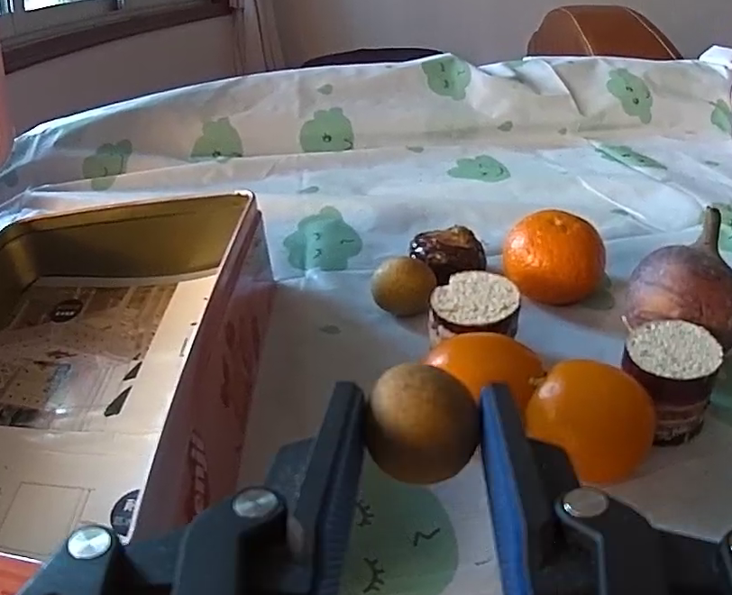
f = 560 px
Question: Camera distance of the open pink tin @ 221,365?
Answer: approximately 17.0 centimetres

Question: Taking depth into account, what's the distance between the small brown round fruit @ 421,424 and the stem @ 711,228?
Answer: approximately 14.9 centimetres

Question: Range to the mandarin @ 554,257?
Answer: approximately 21.9 centimetres

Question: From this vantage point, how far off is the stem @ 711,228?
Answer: approximately 17.9 centimetres

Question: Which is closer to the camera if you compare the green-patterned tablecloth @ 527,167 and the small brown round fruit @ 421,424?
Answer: the small brown round fruit

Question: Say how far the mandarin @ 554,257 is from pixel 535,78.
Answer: approximately 31.0 centimetres

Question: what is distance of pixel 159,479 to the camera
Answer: approximately 11.5 centimetres

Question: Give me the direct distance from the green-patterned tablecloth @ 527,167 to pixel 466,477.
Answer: approximately 28.2 centimetres

